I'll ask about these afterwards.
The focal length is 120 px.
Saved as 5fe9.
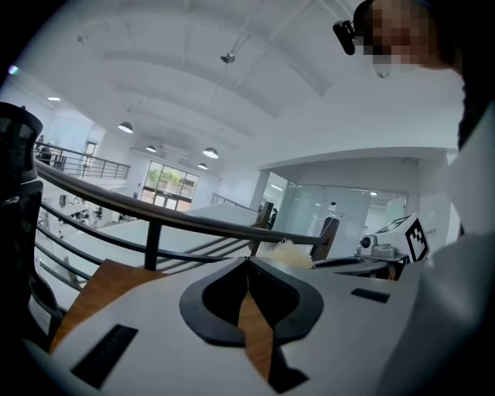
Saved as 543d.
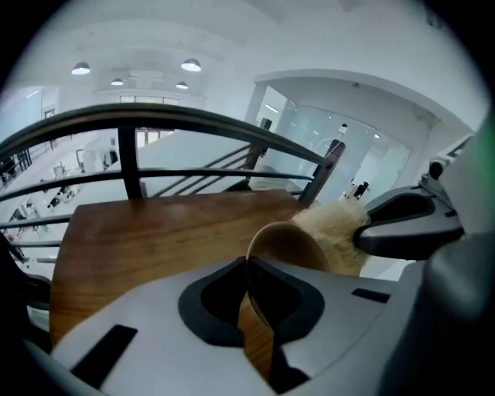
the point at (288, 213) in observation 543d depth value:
1.7 feet.
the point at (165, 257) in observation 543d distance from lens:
0.7 feet.
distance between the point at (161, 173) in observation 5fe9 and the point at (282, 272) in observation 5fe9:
24.5 feet.
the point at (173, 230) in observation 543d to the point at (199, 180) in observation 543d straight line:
6.3 feet.
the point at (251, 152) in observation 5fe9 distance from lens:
12.2 feet.
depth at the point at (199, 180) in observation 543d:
6.6 feet.
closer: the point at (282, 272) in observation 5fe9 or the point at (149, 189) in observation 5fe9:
The point at (282, 272) in observation 5fe9.
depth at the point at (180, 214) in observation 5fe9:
1.7 feet.
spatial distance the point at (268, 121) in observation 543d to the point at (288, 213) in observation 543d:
6.6 feet.
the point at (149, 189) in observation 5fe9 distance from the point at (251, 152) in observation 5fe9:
19.6 feet.
